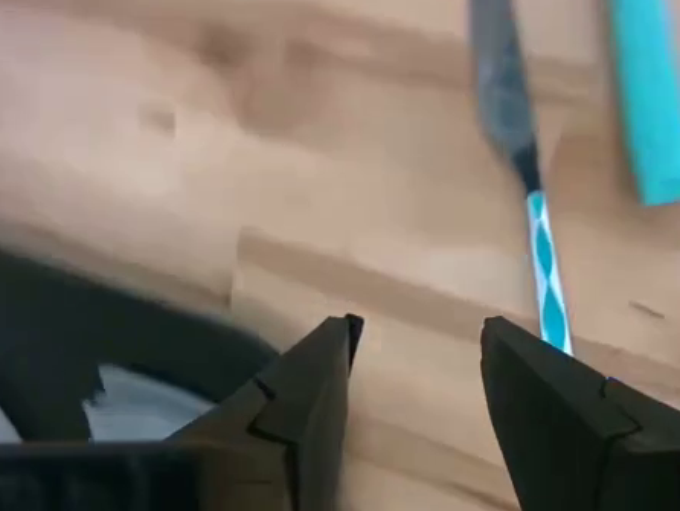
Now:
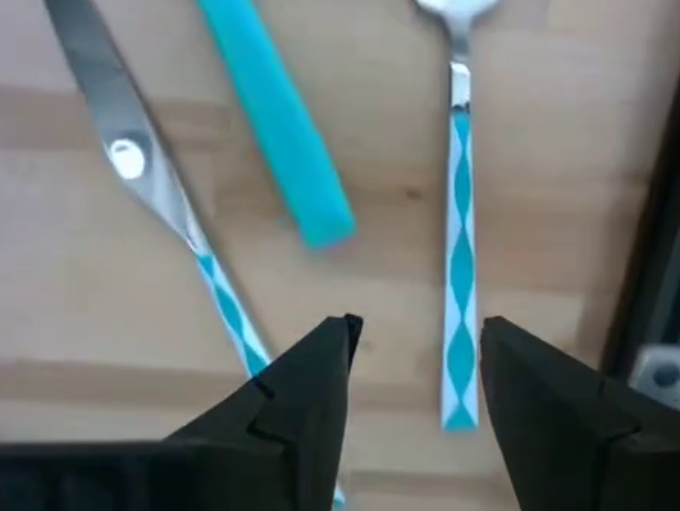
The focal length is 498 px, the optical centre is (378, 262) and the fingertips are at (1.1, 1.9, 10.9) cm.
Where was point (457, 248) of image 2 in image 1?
out of view
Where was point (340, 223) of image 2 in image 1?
out of view
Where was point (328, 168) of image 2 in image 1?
out of view
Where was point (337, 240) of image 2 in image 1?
[673, 202]
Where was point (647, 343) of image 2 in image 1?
out of view
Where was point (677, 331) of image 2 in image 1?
out of view
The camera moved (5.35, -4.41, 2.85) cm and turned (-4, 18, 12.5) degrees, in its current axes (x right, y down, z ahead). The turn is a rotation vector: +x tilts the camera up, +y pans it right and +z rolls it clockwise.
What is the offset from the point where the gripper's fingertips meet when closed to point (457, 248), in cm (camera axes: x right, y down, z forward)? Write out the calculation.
In image 1: out of view, so can't triangulate
Depth by eye ≈ 18.6 cm
Right of the camera = (x - centre x) * depth / focal length = (457 - 378) * 18.6 / 498 = 3.0 cm
Down from the camera = (y - centre y) * depth / focal length = (248 - 262) * 18.6 / 498 = -0.5 cm
From the fingertips = (right, down, depth) - fingertips = (3.0, -0.5, 18.6) - (1.1, 1.9, 10.9) = (1.9, -2.4, 7.7) cm
Between the fingers? no
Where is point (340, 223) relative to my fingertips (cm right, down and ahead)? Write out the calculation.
In image 1: out of view, so can't triangulate
Depth by eye ≈ 16.7 cm
Right of the camera = (x - centre x) * depth / focal length = (340 - 378) * 16.7 / 498 = -1.3 cm
Down from the camera = (y - centre y) * depth / focal length = (223 - 262) * 16.7 / 498 = -1.3 cm
From the fingertips = (right, down, depth) - fingertips = (-1.3, -1.3, 16.7) - (1.1, 1.9, 10.9) = (-2.4, -3.2, 5.8) cm
Between the fingers? no
